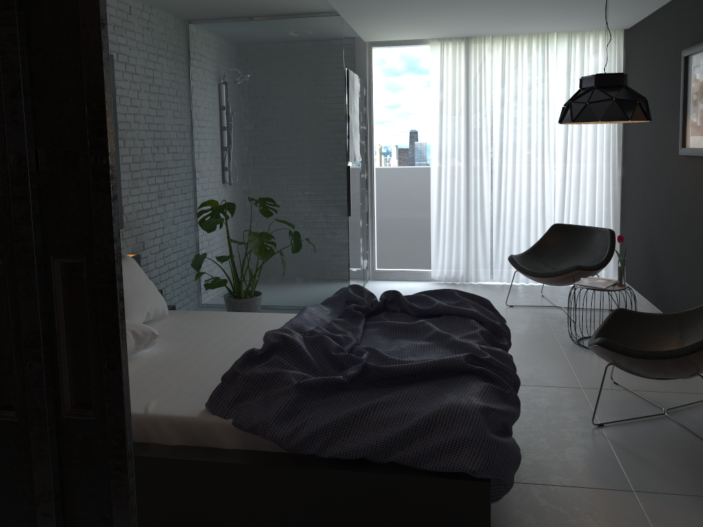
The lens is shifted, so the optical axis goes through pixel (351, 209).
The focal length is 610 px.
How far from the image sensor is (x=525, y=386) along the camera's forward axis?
361 centimetres

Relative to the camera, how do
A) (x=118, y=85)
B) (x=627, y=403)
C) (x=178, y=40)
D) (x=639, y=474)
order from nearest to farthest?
(x=639, y=474) < (x=627, y=403) < (x=118, y=85) < (x=178, y=40)

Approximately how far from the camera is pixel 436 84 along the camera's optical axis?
6124mm

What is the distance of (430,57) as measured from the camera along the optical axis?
610 centimetres

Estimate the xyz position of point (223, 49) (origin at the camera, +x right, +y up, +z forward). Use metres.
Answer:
(-1.12, 1.40, 5.28)

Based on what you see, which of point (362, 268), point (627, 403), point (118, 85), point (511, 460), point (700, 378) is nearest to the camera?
point (511, 460)

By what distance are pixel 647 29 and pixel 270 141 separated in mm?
3338

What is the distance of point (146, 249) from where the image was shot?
4621mm

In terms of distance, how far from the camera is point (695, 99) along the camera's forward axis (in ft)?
13.3

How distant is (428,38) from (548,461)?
168 inches

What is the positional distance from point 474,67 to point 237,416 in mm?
4645

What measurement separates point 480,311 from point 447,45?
361 centimetres

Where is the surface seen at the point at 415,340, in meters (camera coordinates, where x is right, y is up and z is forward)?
(0.30, -0.62, 2.85)

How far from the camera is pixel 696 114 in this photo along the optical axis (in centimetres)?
404

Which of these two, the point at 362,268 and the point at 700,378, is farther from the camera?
the point at 362,268

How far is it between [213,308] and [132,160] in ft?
5.54

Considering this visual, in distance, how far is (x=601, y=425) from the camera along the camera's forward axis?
3088 mm

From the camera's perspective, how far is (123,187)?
4.30 m

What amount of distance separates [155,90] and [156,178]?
689 millimetres

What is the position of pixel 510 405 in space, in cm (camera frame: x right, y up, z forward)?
(63, -77, 239)

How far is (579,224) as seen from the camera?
604 centimetres

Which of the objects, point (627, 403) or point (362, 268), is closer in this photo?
point (627, 403)

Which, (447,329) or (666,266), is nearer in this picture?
(447,329)
